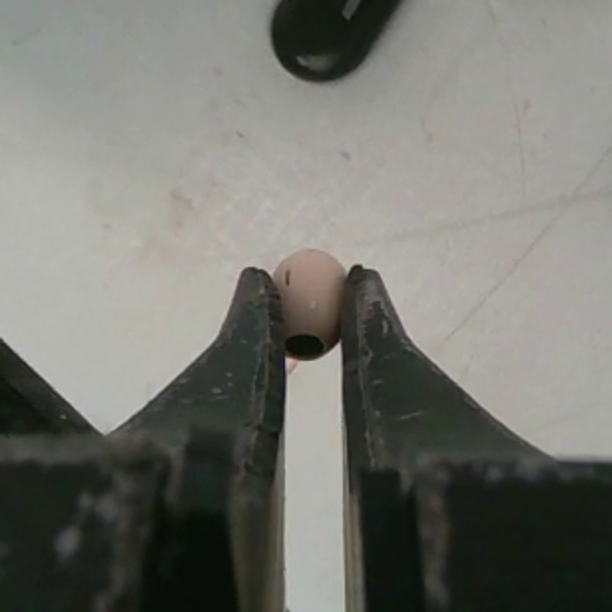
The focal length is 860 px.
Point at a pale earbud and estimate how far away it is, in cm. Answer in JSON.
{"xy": [313, 274], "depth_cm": 13.7}
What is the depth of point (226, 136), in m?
0.341
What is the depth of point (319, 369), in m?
0.344
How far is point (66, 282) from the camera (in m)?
0.370
